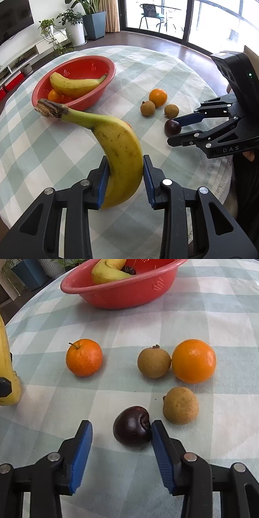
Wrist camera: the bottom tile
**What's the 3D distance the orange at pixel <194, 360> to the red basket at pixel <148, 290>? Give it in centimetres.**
Roughly 11 centimetres.

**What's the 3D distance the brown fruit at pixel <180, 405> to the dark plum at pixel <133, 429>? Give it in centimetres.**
Roughly 4 centimetres.

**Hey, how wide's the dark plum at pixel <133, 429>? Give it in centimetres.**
Roughly 3 centimetres.

